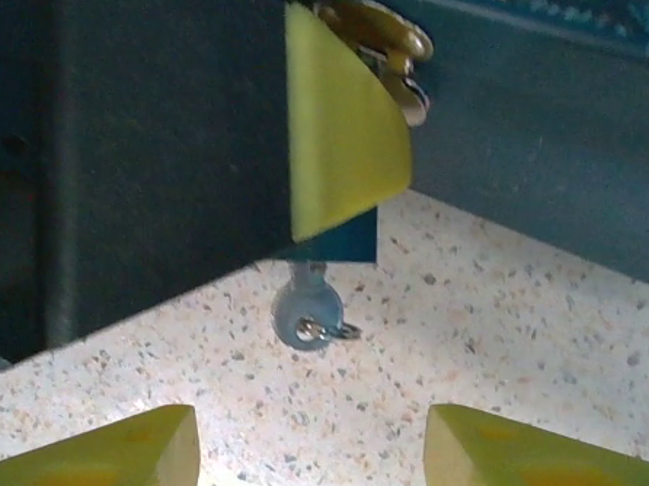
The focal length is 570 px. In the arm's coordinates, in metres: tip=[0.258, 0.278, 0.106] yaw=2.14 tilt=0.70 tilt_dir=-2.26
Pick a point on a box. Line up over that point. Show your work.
Box: pixel (591, 146)
Where the gripper would land: (384, 386)
Error right in the picture ~ 0.051 m
Error up in the picture ~ 0.049 m
Picture right, in the arm's axes = (cos(yaw), sin(yaw)) = (cos(2.14), sin(2.14)) = (-0.539, 0.842)
Picture up, in the arm's axes = (-sin(yaw), cos(yaw)) = (-0.842, -0.539)
Move = error right * picture right + error up * picture up = 0.051 * (-0.539, 0.842) + 0.049 * (-0.842, -0.539) = (-0.069, 0.017) m
Target = tip + move = (0.258, 0.278) + (-0.069, 0.017) = (0.189, 0.295) m
Distance to move = sqrt((-0.069)**2 + 0.017**2) = 0.071 m
Already lined up (within 0.02 m)? 0.071 >= 0.02, so no
